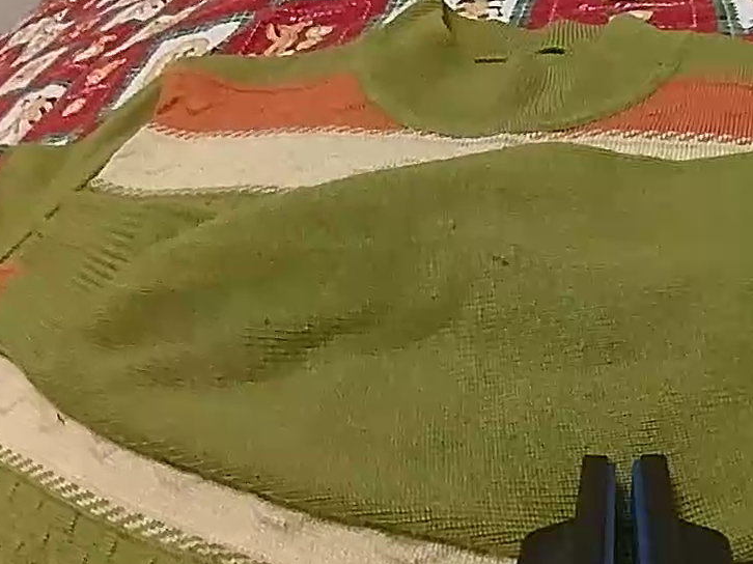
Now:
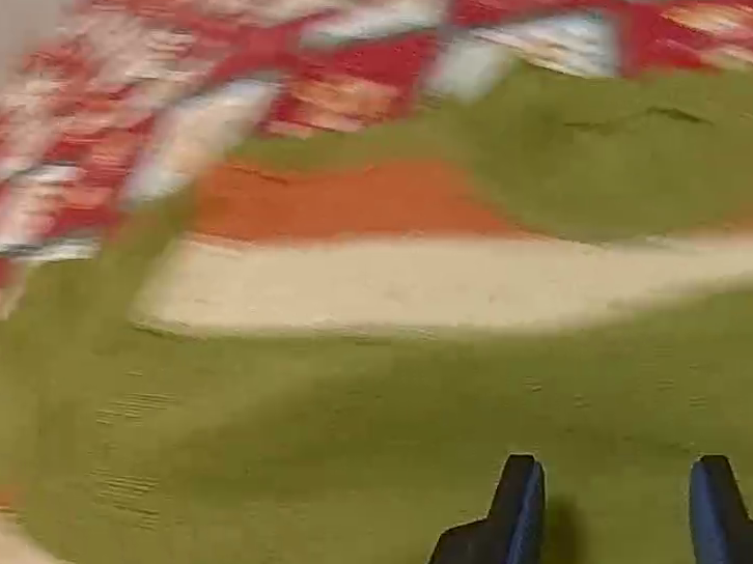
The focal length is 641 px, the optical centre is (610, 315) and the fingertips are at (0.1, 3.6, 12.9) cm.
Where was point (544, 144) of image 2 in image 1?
[436, 67]
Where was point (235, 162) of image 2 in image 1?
[193, 70]
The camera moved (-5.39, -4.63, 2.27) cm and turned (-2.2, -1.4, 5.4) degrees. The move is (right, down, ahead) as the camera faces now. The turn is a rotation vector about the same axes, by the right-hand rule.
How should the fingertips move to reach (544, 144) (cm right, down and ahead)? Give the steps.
In image 1: (436, 67)
Lens distortion: too large to triangulate
Estimated depth ≈ 22.7 cm
Right of the camera ≈ -2.4 cm
Down from the camera ≈ -6.2 cm
Offset = (right, down, depth) − fingertips = (-2.4, -6.2, 22.7) − (0.1, 3.6, 12.9) = (-2.5, -9.8, 9.8) cm
Would the fingertips close on that exact spot? no
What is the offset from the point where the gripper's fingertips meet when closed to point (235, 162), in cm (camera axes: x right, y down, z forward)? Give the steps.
In image 1: (193, 70)
Lens distortion: too large to triangulate
Estimated depth ≈ 22.9 cm
Right of the camera ≈ -15.7 cm
Down from the camera ≈ -6.4 cm
Offset = (right, down, depth) − fingertips = (-15.7, -6.4, 22.9) − (0.1, 3.6, 12.9) = (-15.8, -10.0, 10.0) cm
Would the fingertips close on that exact spot? no
